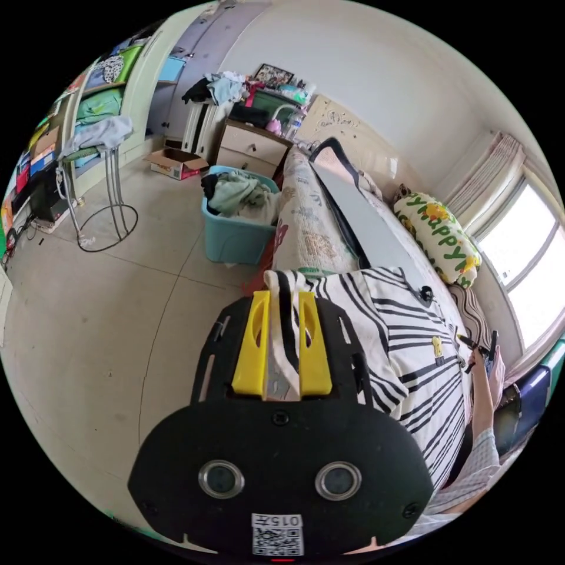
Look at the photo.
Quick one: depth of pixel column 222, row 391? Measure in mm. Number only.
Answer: 57
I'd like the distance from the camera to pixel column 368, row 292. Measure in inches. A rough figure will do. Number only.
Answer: 11
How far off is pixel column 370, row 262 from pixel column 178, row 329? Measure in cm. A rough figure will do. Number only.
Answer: 66
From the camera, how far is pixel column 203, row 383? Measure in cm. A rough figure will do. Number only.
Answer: 6
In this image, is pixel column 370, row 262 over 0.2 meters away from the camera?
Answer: yep
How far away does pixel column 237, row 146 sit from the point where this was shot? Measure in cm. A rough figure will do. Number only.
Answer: 98
